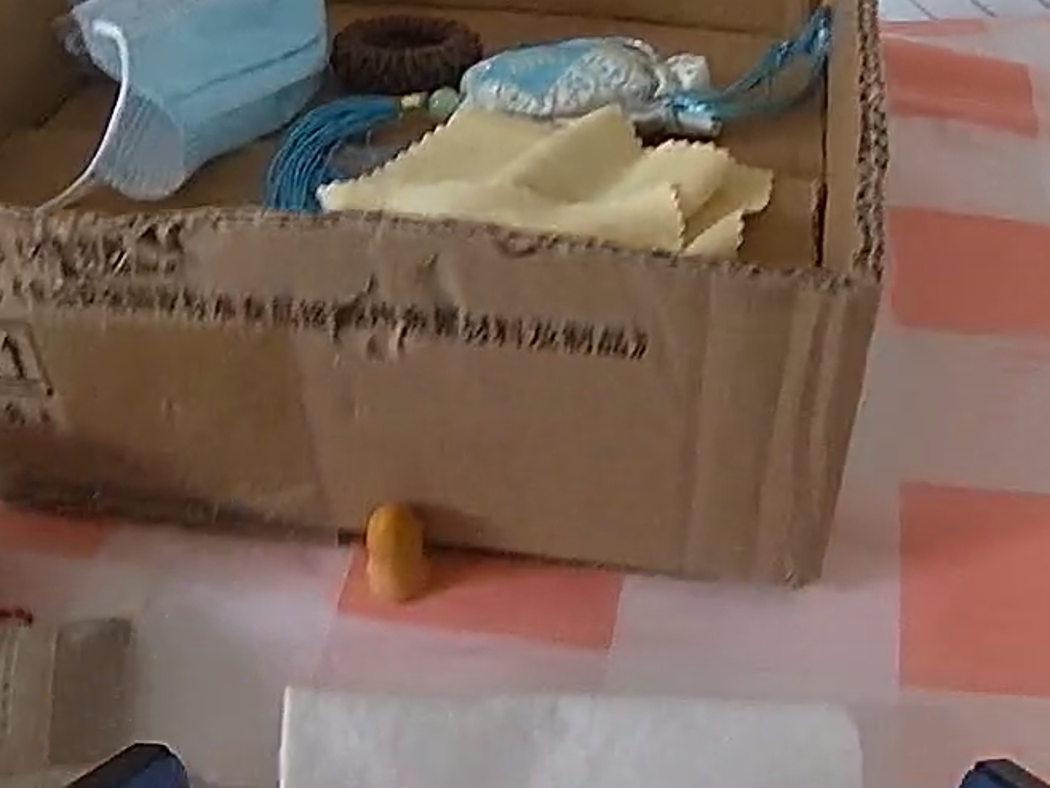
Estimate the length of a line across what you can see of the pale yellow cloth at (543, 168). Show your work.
Actual size ≈ 9.4 cm
Edges: (406, 151), (768, 196)
Apparent size = √((768 − 406)² + (196 − 151)²) = 365 px
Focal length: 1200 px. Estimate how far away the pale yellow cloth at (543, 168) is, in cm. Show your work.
Distance = focal length × actual size / apparent size = 1200 × 9.4 / 365 = 30.9 cm
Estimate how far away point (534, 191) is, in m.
0.287
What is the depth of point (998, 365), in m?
0.283
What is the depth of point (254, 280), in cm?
19.3
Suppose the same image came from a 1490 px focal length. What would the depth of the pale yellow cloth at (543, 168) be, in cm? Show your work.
Distance = focal length × actual size / apparent size = 1490 × 9.4 / 365 = 38.4 cm
